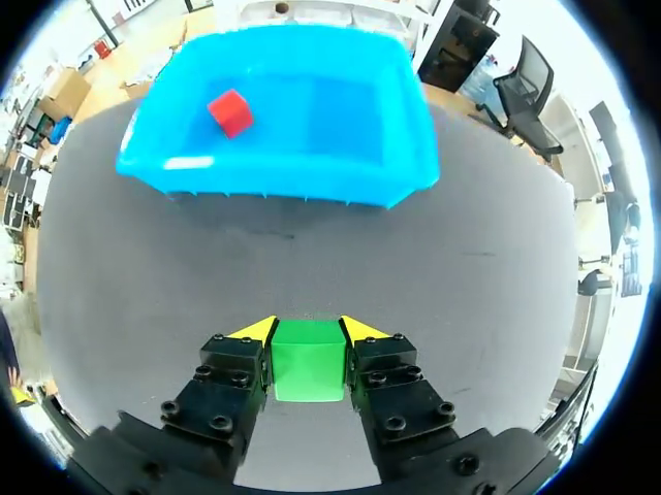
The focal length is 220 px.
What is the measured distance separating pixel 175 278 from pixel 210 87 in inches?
8.59

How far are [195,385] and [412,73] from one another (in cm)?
22.6

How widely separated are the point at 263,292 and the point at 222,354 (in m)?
0.100

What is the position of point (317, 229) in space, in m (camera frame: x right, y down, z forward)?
(-0.001, -0.009, 0.176)

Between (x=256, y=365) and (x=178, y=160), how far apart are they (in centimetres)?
11.9

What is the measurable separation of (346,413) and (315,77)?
1.133ft

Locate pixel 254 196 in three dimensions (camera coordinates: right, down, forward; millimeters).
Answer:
(-54, -38, 177)

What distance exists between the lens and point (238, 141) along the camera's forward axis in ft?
0.596

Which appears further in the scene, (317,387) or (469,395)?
(469,395)

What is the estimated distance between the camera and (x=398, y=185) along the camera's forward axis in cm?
12.5

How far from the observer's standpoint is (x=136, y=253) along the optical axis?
0.534 feet

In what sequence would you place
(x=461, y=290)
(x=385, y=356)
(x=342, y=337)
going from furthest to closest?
1. (x=461, y=290)
2. (x=342, y=337)
3. (x=385, y=356)

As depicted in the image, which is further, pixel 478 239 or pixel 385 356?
pixel 478 239

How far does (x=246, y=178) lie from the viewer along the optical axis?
13.7cm

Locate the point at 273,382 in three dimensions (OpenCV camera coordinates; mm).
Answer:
(-21, 67, 86)

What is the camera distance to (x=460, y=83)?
96.6 centimetres

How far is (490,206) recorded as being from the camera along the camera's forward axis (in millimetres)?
190

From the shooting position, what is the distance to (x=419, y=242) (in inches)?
7.07

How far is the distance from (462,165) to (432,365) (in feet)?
0.698

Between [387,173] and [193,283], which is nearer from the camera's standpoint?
[387,173]

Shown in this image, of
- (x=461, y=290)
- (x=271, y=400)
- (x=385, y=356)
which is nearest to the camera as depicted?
(x=385, y=356)

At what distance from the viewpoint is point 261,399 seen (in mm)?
69

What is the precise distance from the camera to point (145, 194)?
0.170 metres
